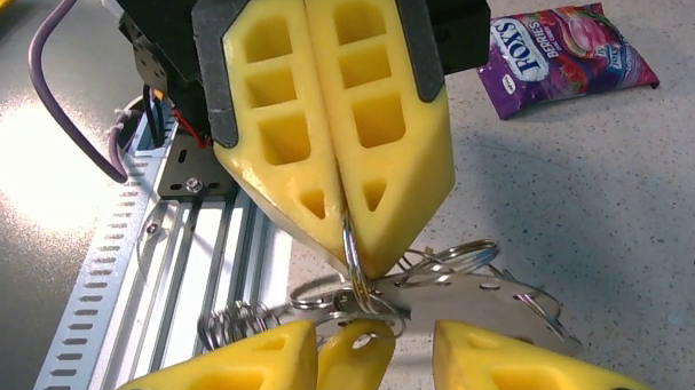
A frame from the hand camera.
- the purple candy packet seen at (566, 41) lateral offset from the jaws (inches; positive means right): 8
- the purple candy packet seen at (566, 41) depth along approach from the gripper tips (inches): 16
